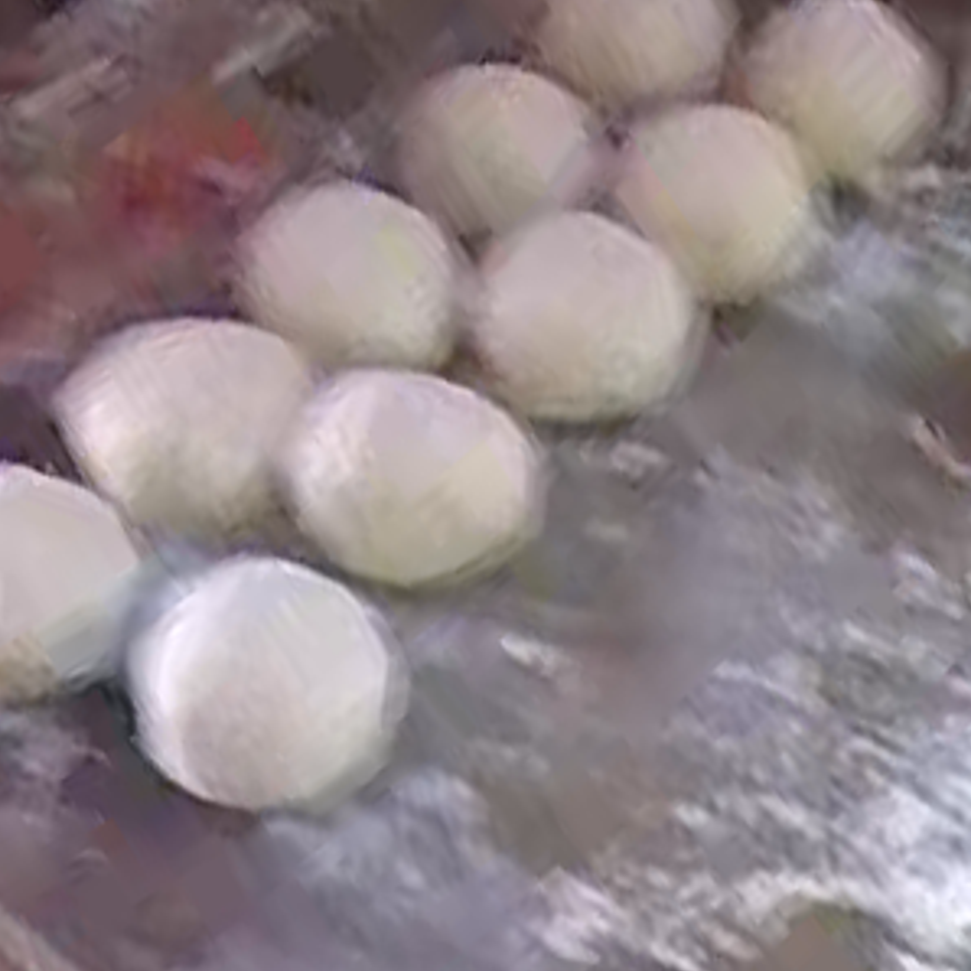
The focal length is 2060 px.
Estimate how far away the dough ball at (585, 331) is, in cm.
48.7
